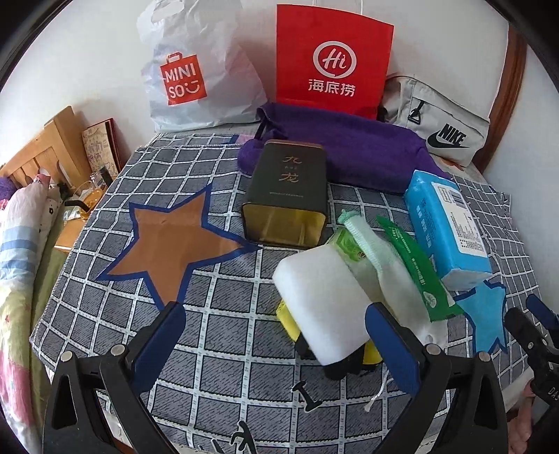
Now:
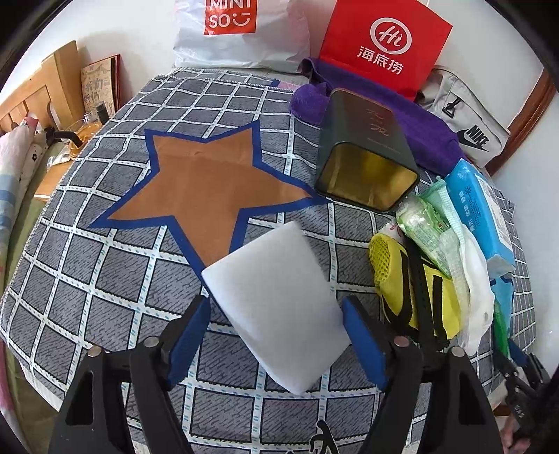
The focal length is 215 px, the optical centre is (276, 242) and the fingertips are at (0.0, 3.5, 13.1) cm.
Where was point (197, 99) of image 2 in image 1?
[168, 169]
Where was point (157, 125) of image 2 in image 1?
[138, 198]
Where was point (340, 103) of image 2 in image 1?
[260, 159]
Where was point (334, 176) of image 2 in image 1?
[267, 225]
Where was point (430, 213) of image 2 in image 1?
[345, 246]
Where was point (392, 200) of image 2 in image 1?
[318, 237]
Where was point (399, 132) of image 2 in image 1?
[316, 172]
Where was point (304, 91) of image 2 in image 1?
[246, 148]
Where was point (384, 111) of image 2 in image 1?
[311, 151]
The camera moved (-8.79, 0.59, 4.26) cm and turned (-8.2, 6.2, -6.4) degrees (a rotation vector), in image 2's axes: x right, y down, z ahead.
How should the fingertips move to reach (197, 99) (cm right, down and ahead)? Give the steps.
Same point in image 1: (168, 169)
Lens distortion: noticeable, but triangulation still works here
With the camera's turn undone = (168, 169) rotated by (8.2, -6.2, 6.4) degrees = (140, 112)
Disparity in x = 140 − 197 = -57 px
Pixels from centre = 140 − 276 = -136 px
Depth = (focal length × move right − pixels from centre × move ahead) ÷ disparity = (215 × (-8.79) − (-136) × 4.26) ÷ (-57) = (-1889.85 − (-579.36)) ÷ (-57) = -1310.49 ÷ (-57) = 23.0 cm
Right of the camera ≈ -10.7 cm
Down from the camera ≈ -19.5 cm
Offset = (right, down, depth) − fingertips = (-10.7, -19.5, 23.0) − (0.0, 3.5, 13.1) = (-10.7, -23.0, 9.9) cm
Would closing now pinch that exact spot? no
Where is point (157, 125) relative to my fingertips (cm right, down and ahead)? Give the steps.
Same point in image 1: (138, 198)
Lens distortion: too large to triangulate
Estimated depth ≈ 18.6 cm
Right of the camera ≈ -13.2 cm
Down from the camera ≈ -13.0 cm
Offset = (right, down, depth) − fingertips = (-13.2, -13.0, 18.6) − (0.0, 3.5, 13.1) = (-13.2, -16.5, 5.5) cm
Would closing now pinch that exact spot? no
